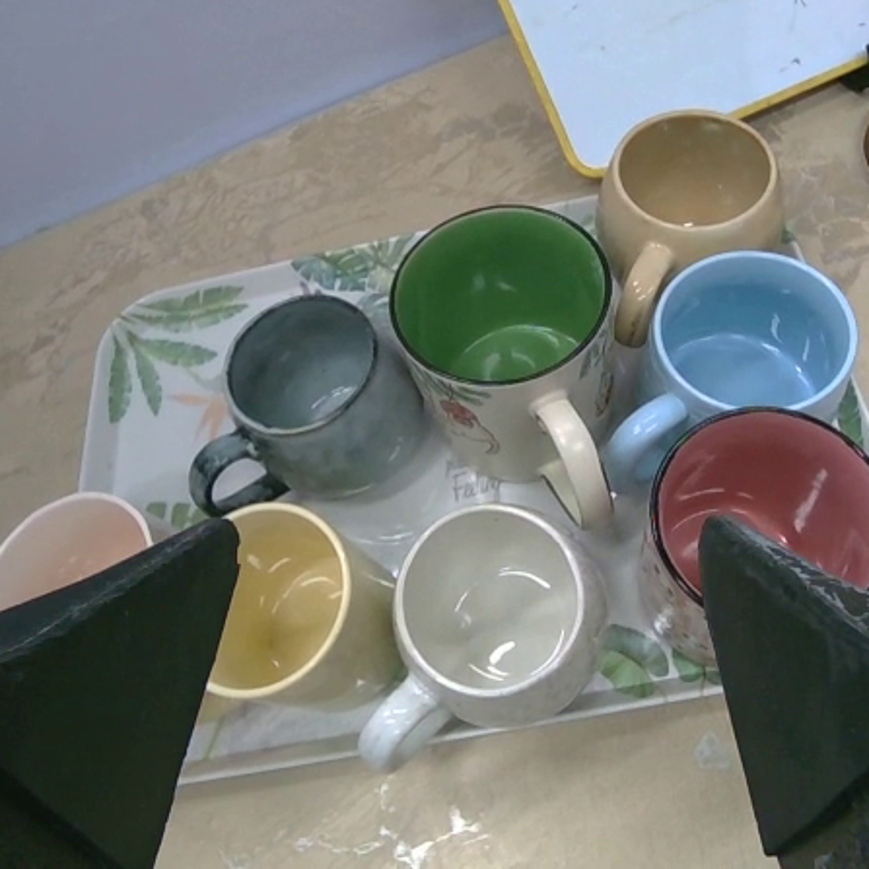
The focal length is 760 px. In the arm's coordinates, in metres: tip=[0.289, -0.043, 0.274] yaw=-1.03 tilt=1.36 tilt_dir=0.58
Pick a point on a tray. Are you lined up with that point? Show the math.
Tray: at (158, 403)
Where the gripper would land if lowered vertically: (557, 692)
Gap right in the image ≈ -0.254 m
Gap up in the image ≈ 0.192 m
Image right, in the arm's axes = (cos(yaw), sin(yaw)) = (cos(-1.03), sin(-1.03)) = (0.515, -0.857)
Image up, in the arm's axes = (-sin(yaw), cos(yaw)) = (0.857, 0.515)
Move = gap right · image right + gap up · image up = -0.254 · (0.515, -0.857) + 0.192 · (0.857, 0.515) = (0.034, 0.317) m
Goal = tip + move = (0.289, -0.043) + (0.034, 0.317) = (0.323, 0.274) m
Distance to move = √(0.034² + 0.317²) = 0.319 m
Lined up (within 0.02 m)? 0.319 ≥ 0.02, so no
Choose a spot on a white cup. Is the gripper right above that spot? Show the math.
White cup: at (500, 597)
Where the gripper would land if lowered vertically: (557, 692)
Gap right in the image ≈ -0.032 m
Gap up in the image ≈ 0.057 m
Image right, in the arm's axes = (cos(yaw), sin(yaw)) = (cos(-1.03), sin(-1.03)) = (0.515, -0.857)
Image up, in the arm's axes = (-sin(yaw), cos(yaw)) = (0.857, 0.515)
Move = gap right · image right + gap up · image up = -0.032 · (0.515, -0.857) + 0.057 · (0.857, 0.515) = (0.032, 0.057) m
Goal = tip + move = (0.289, -0.043) + (0.032, 0.057) = (0.321, 0.014) m
Distance to move = √(0.032² + 0.057²) = 0.065 m
Lined up (within 0.02 m)? 0.065 ≥ 0.02, so no
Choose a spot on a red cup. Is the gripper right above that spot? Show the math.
Red cup: at (772, 469)
Where the gripper would land if lowered vertically: (557, 692)
Gap right in the image ≈ 0.096 m
Gap up in the image ≈ 0.081 m
Image right, in the arm's axes = (cos(yaw), sin(yaw)) = (cos(-1.03), sin(-1.03)) = (0.515, -0.857)
Image up, in the arm's axes = (-sin(yaw), cos(yaw)) = (0.857, 0.515)
Move = gap right · image right + gap up · image up = 0.096 · (0.515, -0.857) + 0.081 · (0.857, 0.515) = (0.119, -0.041) m
Goal = tip + move = (0.289, -0.043) + (0.119, -0.041) = (0.408, -0.084) m
Distance to move = √(0.119² + (-0.041)²) = 0.126 m
Lined up (within 0.02 m)? 0.126 ≥ 0.02, so no
